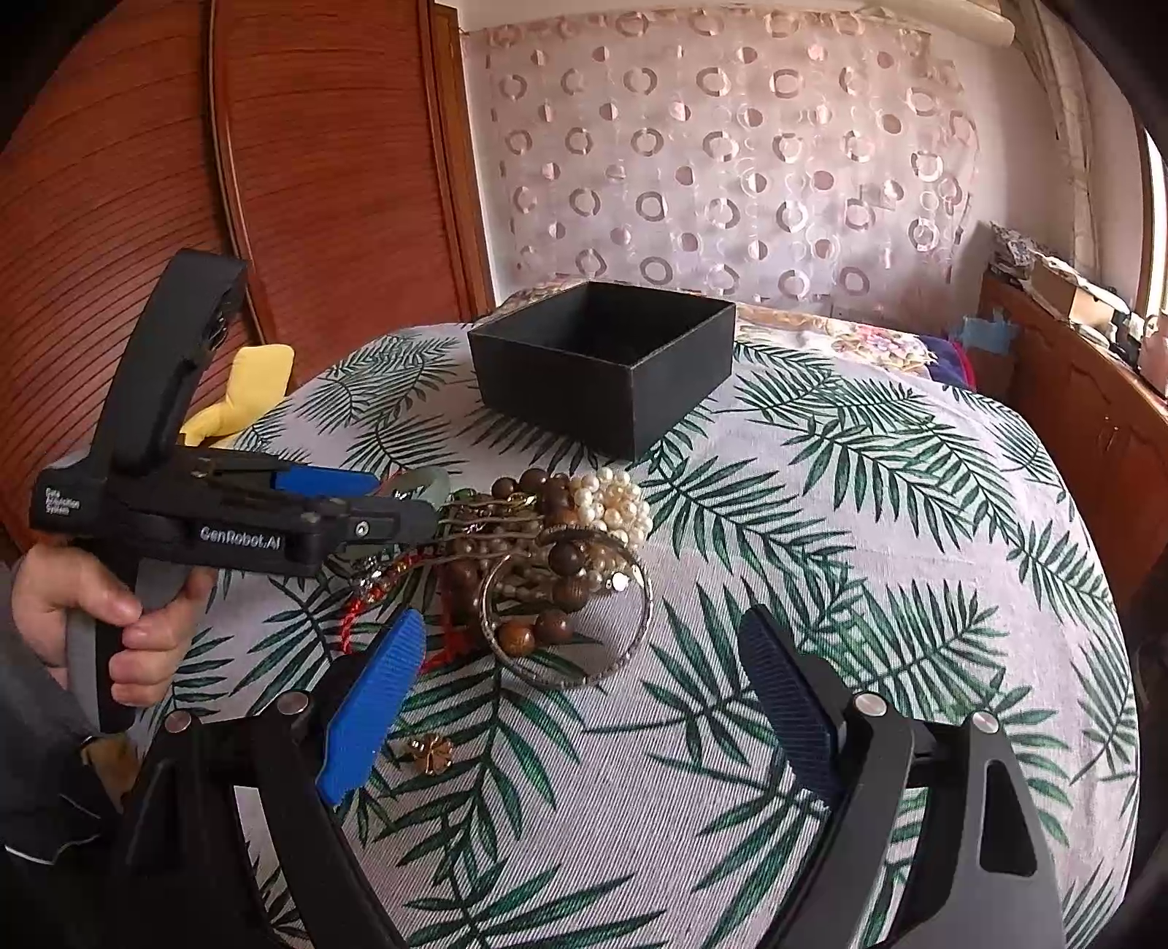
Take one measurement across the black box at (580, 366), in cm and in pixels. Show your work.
True size ≈ 16.1 cm
Opposite edges: (471, 352), (718, 384)
Size in the image = sqrt((718 - 471)^2 + (384 - 352)^2) = 249 px
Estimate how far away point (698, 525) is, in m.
0.200
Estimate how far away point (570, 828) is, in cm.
10.9
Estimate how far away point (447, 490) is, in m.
0.211
